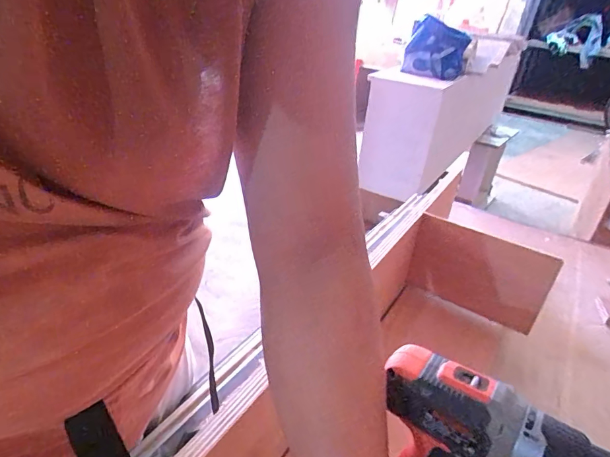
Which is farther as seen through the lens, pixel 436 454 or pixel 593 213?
pixel 593 213

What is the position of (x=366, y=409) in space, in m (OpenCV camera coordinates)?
(0.043, 0.127, 0.289)

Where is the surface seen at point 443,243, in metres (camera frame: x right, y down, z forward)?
(0.248, 0.027, 0.754)

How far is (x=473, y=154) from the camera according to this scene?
228.5 cm

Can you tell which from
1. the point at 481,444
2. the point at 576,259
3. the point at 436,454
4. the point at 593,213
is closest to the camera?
the point at 481,444

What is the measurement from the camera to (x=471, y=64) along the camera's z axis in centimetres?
164.7

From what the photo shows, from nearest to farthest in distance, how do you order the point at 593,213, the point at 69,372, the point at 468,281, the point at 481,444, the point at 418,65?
the point at 69,372 < the point at 481,444 < the point at 468,281 < the point at 418,65 < the point at 593,213

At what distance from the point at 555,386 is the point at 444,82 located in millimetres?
1067

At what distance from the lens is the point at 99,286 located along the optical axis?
231mm

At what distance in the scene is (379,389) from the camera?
0.294m

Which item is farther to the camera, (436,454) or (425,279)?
(425,279)

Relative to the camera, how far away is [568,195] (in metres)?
2.427

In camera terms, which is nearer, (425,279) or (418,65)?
(425,279)

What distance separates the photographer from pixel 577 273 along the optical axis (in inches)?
36.20

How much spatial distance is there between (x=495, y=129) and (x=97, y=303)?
234.0 cm

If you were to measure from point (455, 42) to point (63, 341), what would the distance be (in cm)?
150.6

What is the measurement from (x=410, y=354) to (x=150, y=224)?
23.1 centimetres

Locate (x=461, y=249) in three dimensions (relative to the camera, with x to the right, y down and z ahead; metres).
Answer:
(0.272, 0.037, 0.733)

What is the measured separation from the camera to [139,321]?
264mm

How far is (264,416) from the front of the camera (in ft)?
1.546

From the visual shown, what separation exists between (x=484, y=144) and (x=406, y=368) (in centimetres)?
217.5

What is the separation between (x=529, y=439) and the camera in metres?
0.287

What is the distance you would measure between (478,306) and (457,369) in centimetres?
44.1
